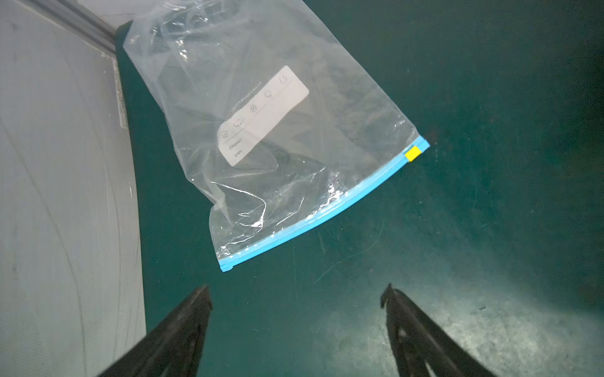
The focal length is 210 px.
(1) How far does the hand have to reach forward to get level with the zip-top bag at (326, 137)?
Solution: 18.9 cm in the pointing direction.
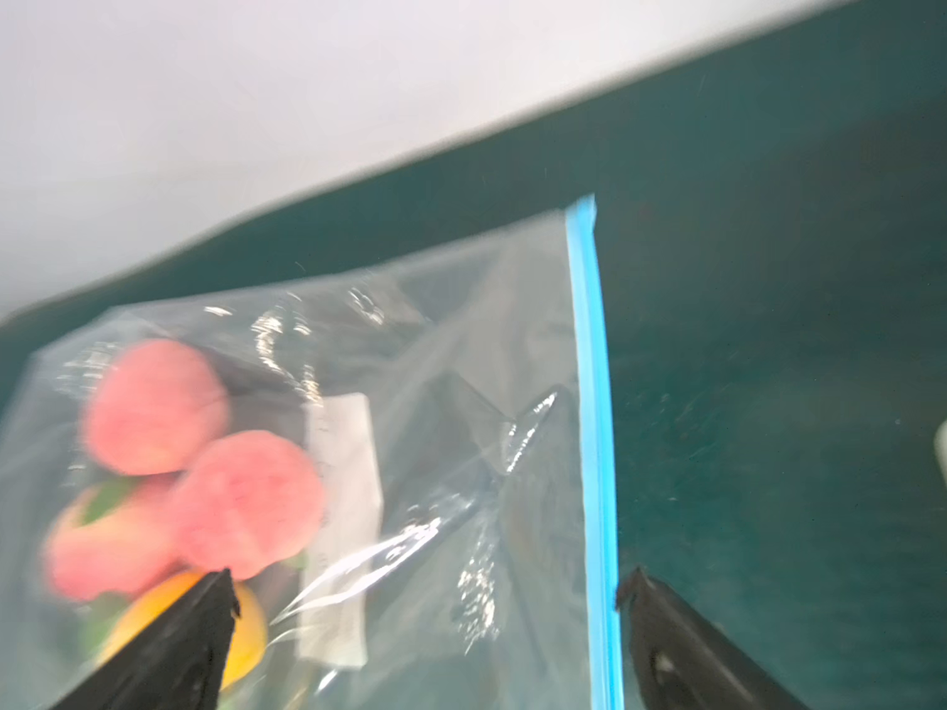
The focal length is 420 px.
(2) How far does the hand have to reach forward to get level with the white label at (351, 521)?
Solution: 12.2 cm in the pointing direction.
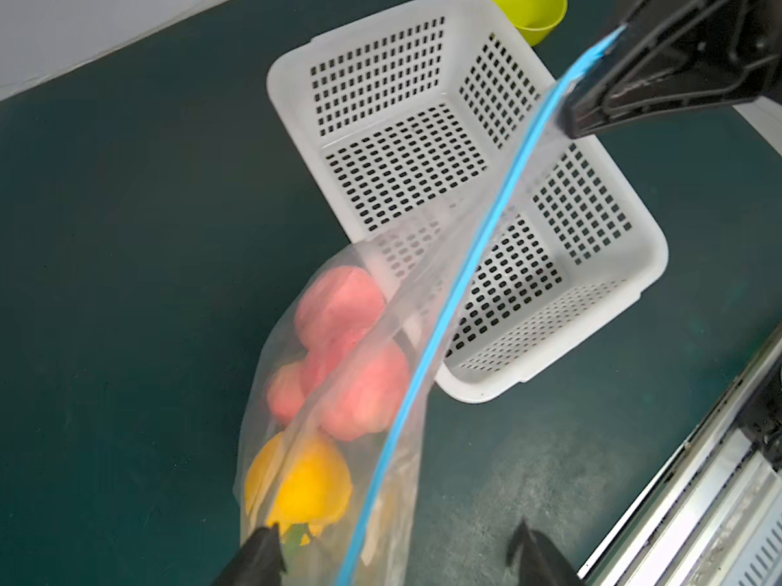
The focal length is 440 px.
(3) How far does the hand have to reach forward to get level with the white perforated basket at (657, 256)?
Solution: 31.9 cm in the pointing direction.
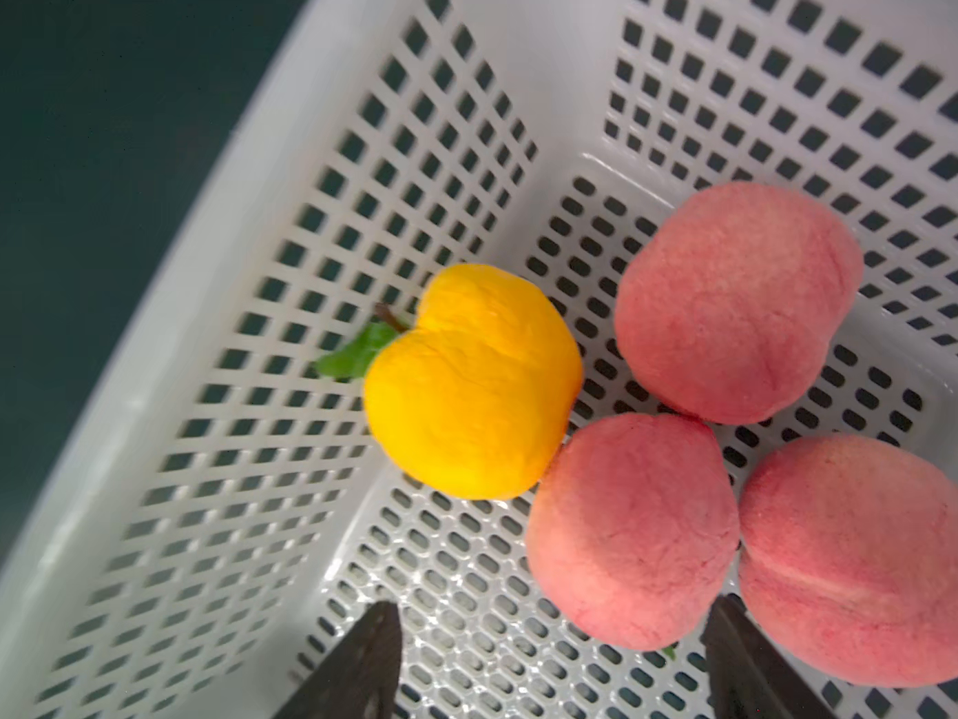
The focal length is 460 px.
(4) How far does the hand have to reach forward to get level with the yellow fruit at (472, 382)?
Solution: 5.6 cm in the pointing direction.
